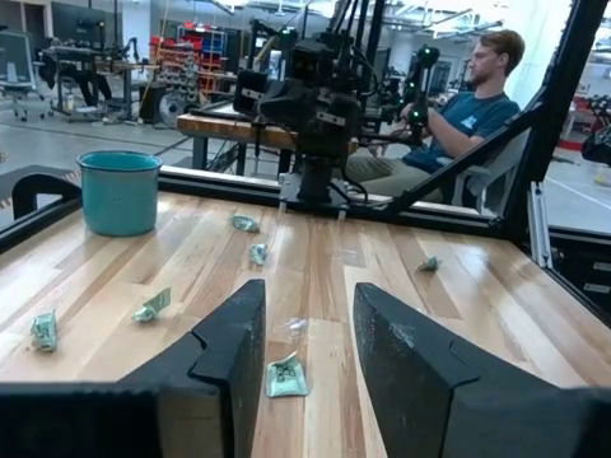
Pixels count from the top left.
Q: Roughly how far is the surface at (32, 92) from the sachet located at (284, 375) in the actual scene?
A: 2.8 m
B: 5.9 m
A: B
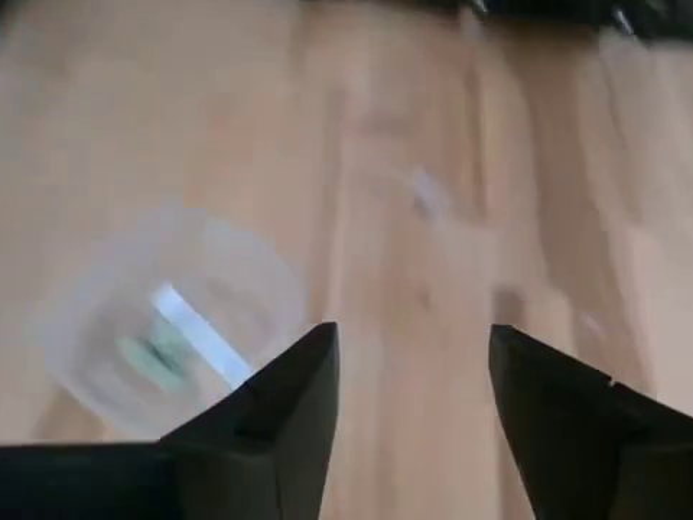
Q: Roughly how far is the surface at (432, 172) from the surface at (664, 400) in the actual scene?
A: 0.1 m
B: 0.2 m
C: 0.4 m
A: B
